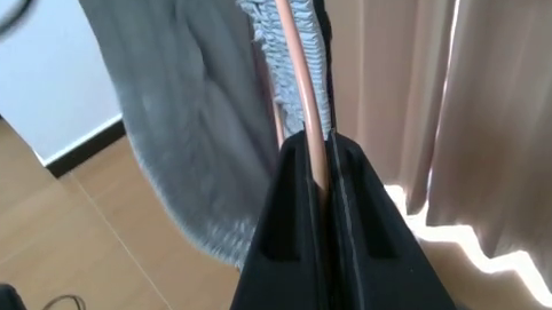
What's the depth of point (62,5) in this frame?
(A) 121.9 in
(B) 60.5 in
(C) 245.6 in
(B)
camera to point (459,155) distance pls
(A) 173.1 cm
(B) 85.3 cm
(B)
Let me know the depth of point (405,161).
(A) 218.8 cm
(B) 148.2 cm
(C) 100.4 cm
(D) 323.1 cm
(C)
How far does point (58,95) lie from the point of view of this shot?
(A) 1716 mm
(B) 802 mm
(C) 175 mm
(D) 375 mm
(A)
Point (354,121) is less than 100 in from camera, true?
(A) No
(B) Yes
(B)
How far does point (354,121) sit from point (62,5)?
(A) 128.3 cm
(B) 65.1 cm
(A)
